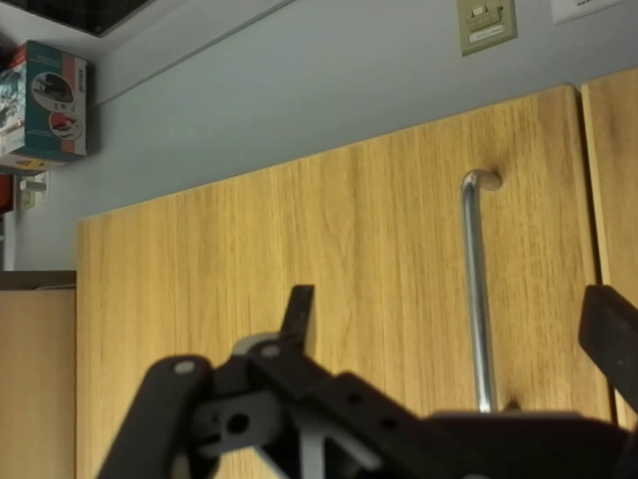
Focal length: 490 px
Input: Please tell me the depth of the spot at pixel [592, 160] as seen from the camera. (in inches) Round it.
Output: 8 inches.
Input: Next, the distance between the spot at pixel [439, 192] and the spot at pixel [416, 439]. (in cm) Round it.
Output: 18 centimeters.
